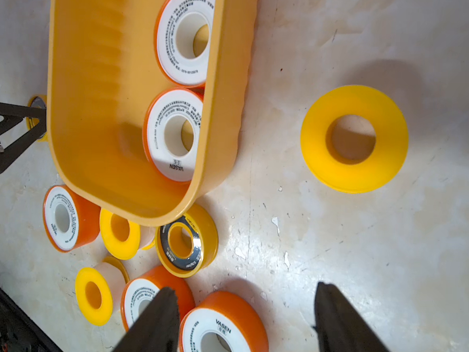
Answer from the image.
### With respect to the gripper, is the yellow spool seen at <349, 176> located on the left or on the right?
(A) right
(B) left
(A) right

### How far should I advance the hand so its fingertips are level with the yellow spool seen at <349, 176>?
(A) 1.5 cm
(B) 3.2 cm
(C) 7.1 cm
(C) 7.1 cm

